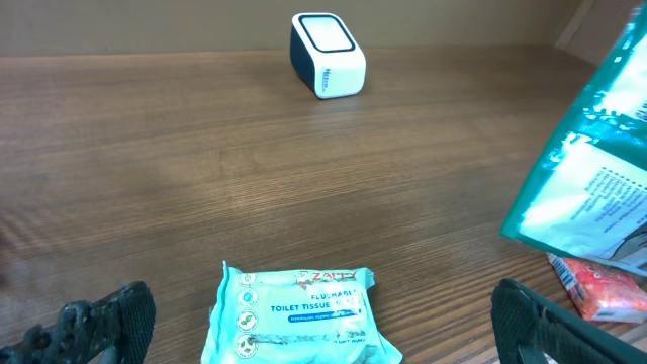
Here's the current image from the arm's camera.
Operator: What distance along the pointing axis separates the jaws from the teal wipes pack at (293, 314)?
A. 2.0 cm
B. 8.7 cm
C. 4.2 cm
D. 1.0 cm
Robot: B. 8.7 cm
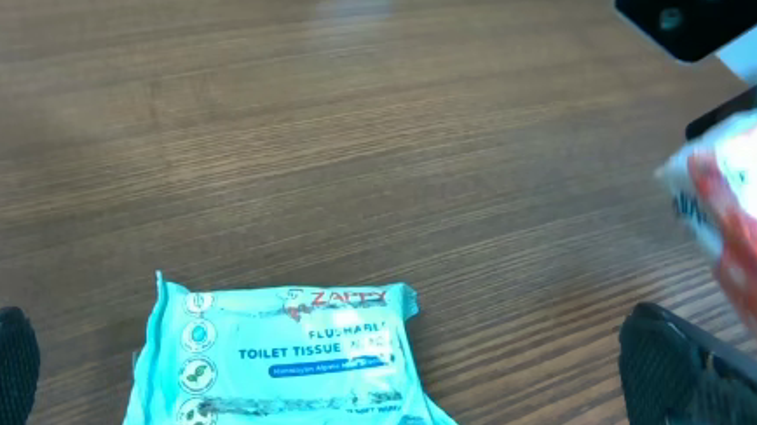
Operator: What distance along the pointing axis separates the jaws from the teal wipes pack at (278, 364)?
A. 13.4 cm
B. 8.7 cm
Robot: B. 8.7 cm
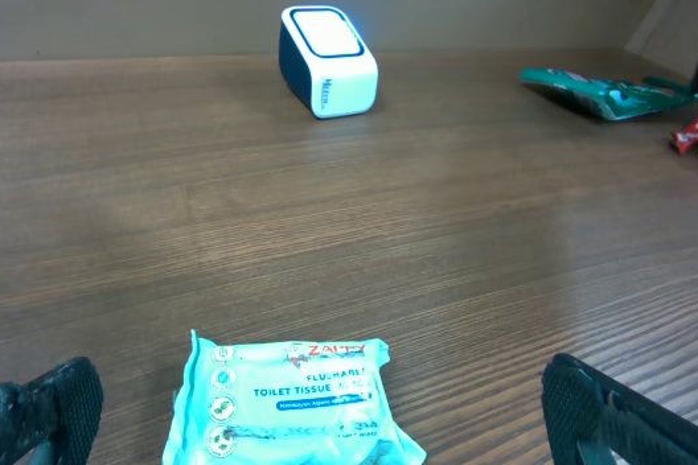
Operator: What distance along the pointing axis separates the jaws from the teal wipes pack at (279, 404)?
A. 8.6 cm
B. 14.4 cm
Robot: A. 8.6 cm
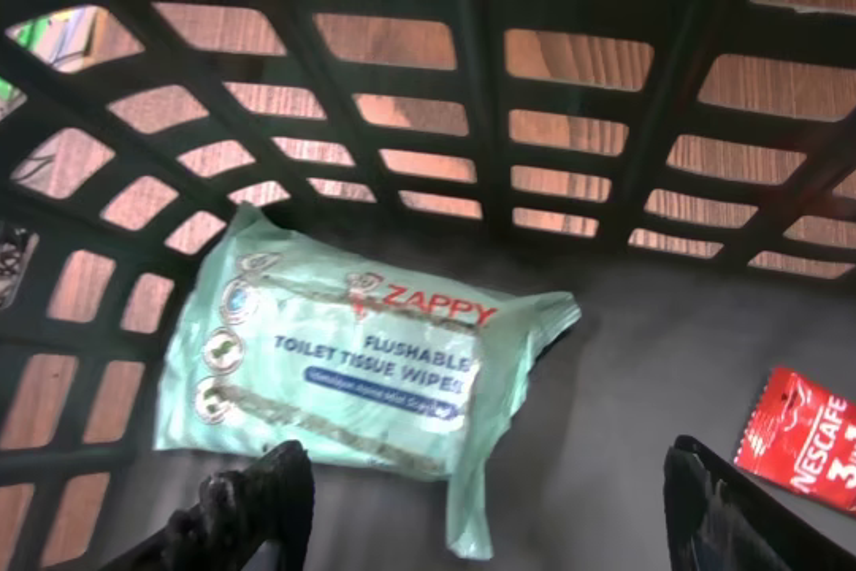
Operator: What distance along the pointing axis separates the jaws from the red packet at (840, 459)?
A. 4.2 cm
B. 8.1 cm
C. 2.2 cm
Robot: A. 4.2 cm
